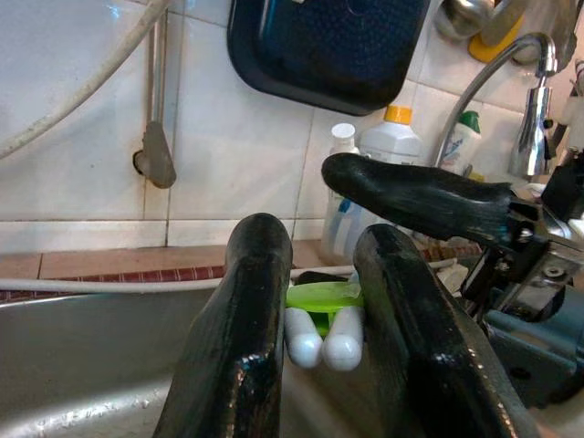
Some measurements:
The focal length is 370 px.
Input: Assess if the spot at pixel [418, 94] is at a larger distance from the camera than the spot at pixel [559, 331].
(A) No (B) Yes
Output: (B)
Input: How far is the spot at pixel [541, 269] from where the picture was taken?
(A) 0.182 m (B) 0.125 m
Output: (B)
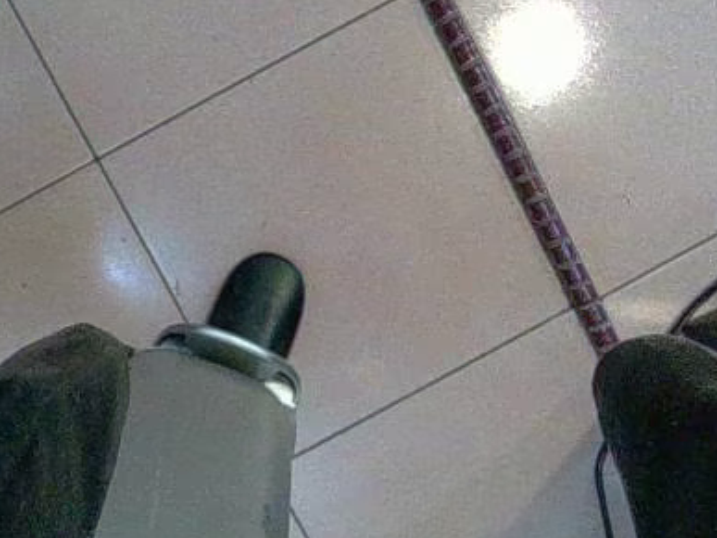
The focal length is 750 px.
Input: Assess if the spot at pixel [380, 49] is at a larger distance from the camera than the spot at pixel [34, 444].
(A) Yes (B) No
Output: (A)
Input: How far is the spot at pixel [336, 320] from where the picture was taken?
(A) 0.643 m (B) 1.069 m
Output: (A)
